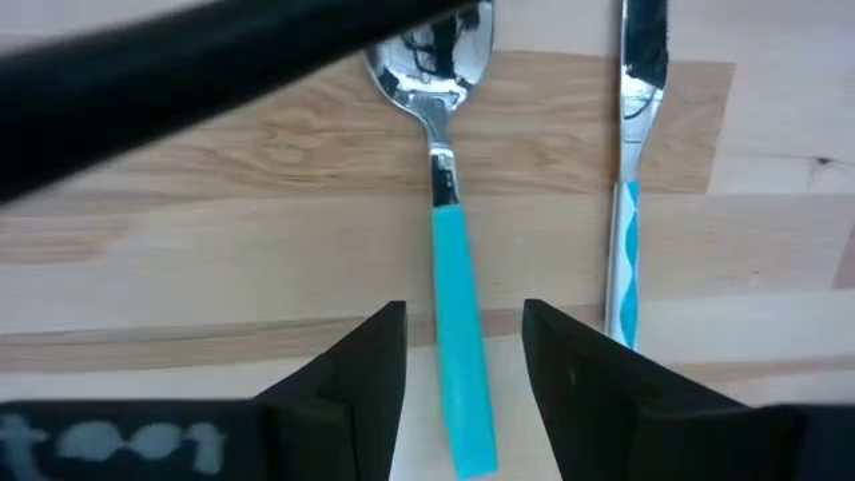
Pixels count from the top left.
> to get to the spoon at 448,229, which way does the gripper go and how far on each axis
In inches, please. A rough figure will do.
0 inches left, 0 inches up and 2 inches forward
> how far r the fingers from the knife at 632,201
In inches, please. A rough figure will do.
4 inches
